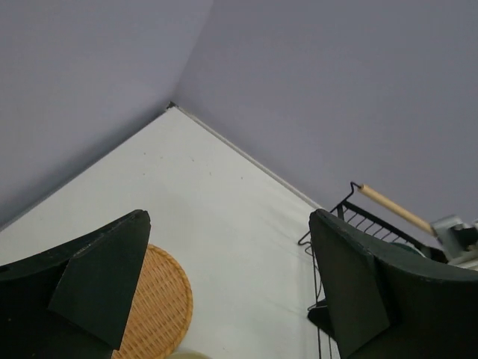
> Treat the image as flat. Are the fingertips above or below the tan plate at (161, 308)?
above
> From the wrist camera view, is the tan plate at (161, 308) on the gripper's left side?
yes
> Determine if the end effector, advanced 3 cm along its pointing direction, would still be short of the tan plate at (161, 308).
yes
